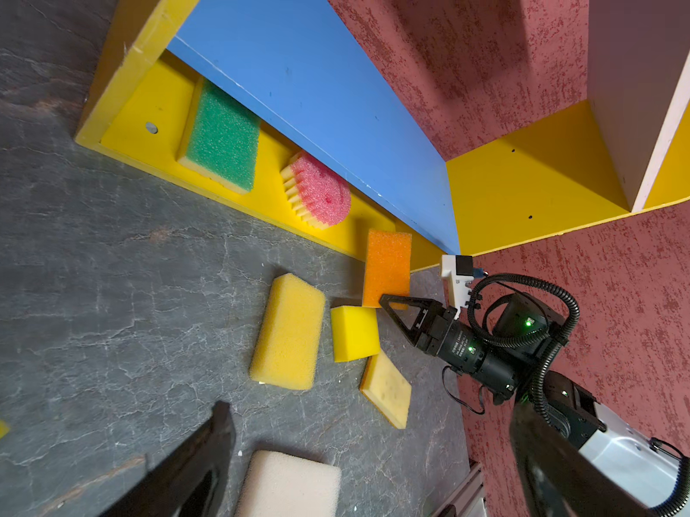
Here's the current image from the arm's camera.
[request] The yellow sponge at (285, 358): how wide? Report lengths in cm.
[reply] About 7.1 cm
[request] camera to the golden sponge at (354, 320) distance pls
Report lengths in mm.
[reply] About 427 mm
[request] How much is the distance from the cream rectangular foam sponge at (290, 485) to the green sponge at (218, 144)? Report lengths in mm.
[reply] About 328 mm
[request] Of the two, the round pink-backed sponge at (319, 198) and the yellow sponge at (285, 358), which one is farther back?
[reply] The round pink-backed sponge
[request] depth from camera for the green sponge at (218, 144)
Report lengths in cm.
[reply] About 30.0 cm
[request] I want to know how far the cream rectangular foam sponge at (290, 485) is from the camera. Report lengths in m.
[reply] About 0.286 m
